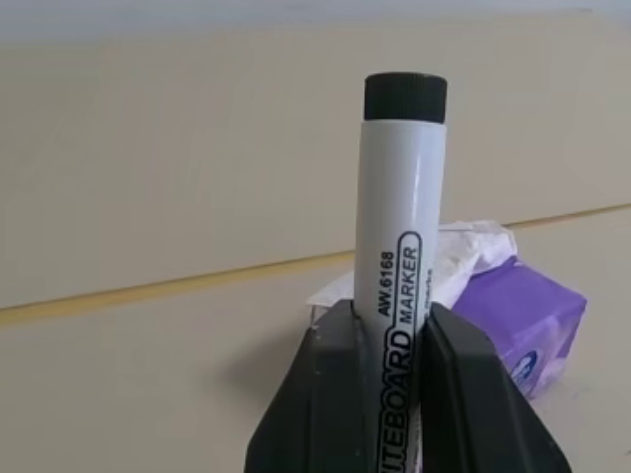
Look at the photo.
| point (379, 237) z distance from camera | 4.9 inches |
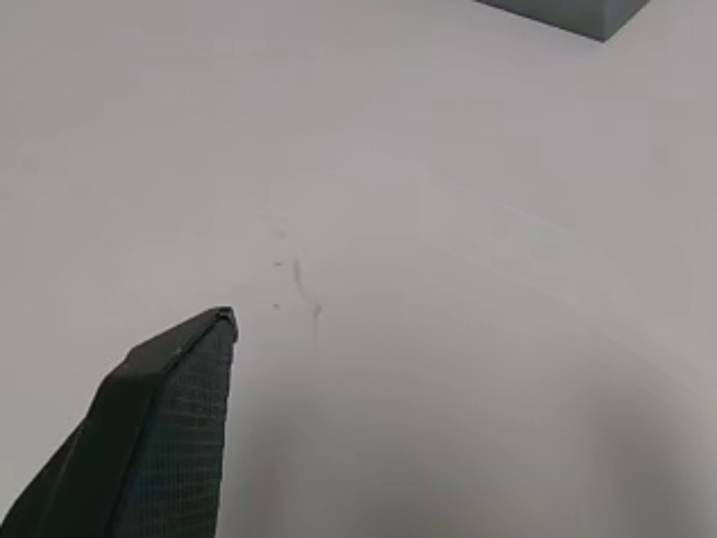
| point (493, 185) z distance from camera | 9.3 inches |
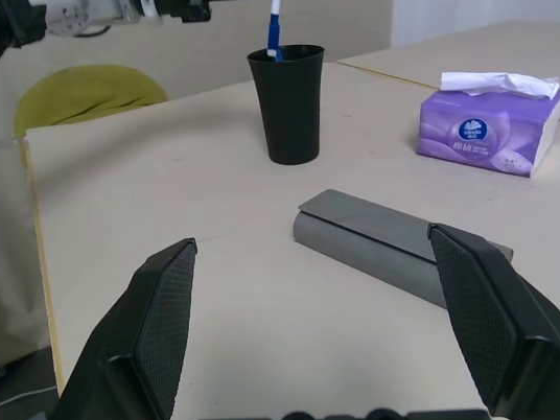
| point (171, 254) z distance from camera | 4.5 inches |
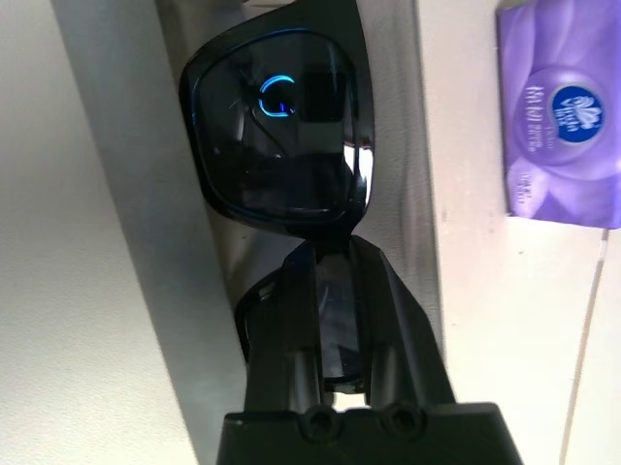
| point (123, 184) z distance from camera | 4.6 inches |
